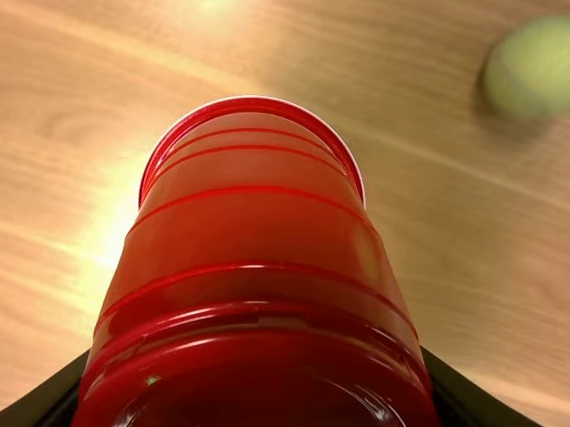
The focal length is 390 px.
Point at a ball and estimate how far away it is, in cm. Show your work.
Pixel: (526, 75)
Opposite edges: (526, 24), (526, 117)
Size in the image = 117 − 24 = 93 px
True size ≈ 6.0 cm
Depth = focal length × true size ÷ size in the image = 390 × 6.0 ÷ 93 = 25.2 cm
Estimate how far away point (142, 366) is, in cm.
6.5
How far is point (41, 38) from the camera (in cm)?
27.6
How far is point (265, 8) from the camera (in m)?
0.273
